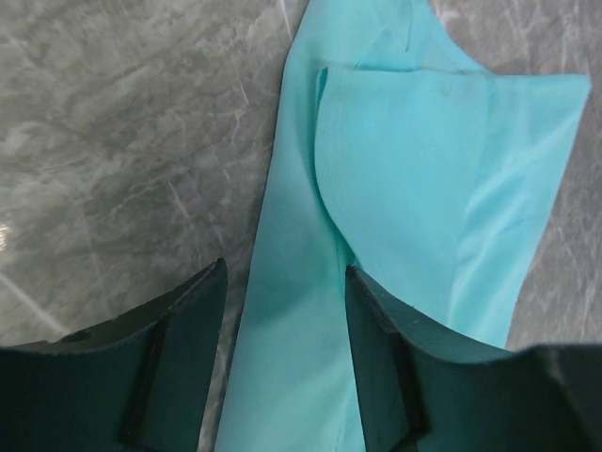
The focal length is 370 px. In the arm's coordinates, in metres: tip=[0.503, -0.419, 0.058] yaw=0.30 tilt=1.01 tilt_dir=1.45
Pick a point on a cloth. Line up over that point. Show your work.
Cloth: pixel (419, 162)
Where the gripper would land: (258, 266)
Gap right in the image ≈ 0.094 m
Gap up in the image ≈ 0.057 m
Image right, in the arm's axes = (cos(yaw), sin(yaw)) = (cos(0.30), sin(0.30)) = (0.955, 0.296)
Image up, in the arm's axes = (-sin(yaw), cos(yaw)) = (-0.296, 0.955)
Move = gap right × image right + gap up × image up = 0.094 × (0.955, 0.296) + 0.057 × (-0.296, 0.955) = (0.073, 0.082) m
Goal = tip + move = (0.503, -0.419) + (0.073, 0.082) = (0.576, -0.337) m
Distance to move = √(0.073² + 0.082²) = 0.110 m
Lined up to begin with (within 0.02 m)? 0.110 ≥ 0.02, so no
